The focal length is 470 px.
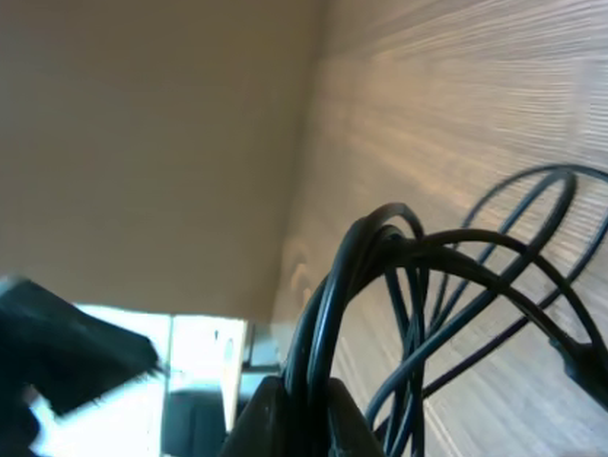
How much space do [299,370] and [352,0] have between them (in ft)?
1.99

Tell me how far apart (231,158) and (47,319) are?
653 mm

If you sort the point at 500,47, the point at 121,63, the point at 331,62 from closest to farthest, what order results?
the point at 500,47 < the point at 331,62 < the point at 121,63

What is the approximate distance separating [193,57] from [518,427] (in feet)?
2.29

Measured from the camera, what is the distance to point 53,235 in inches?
31.74

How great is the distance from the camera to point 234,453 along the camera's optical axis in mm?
63

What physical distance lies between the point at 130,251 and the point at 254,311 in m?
0.26

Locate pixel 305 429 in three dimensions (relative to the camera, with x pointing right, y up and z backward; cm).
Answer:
(0.0, -3.6, -8.5)

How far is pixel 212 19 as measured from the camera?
746 millimetres

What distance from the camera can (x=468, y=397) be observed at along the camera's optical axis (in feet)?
0.96

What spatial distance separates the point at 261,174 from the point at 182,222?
163 mm

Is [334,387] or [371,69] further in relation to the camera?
[371,69]

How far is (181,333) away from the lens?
104.41 inches

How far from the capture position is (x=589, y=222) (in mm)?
214

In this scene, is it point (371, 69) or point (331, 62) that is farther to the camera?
point (331, 62)

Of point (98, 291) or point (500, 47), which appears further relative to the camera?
point (98, 291)

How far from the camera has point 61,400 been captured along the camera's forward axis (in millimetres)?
196

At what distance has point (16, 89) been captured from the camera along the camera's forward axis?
2.387ft

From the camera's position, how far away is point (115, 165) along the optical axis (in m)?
0.79

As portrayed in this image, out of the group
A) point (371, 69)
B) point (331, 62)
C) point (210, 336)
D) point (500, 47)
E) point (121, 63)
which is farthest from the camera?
point (210, 336)

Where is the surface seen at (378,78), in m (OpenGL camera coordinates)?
(0.077, 0.156, -0.490)

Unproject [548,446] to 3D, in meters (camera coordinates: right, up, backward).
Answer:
(0.118, -0.105, -0.226)

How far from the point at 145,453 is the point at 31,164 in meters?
2.50
